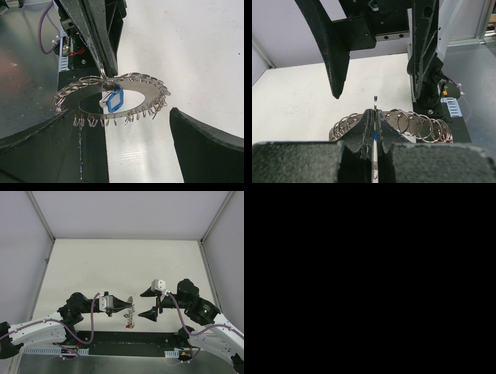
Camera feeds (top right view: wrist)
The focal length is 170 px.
- does point [417, 31] sit closer to the lens than point [342, 110] does
= Yep
- Which one is less deep in the scene, point [408, 49] or point [367, 104]?
= point [367, 104]
- distance from camera to point [404, 58]? Use cm.
= 66.2
- Is point [296, 79] in excess of 31 centimeters from the lens?
= Yep
- Range to point [299, 129]? Use cm.
= 50.5
- How long would a straight line from point [342, 110] to point [417, 31] be? Use cm.
= 42.1
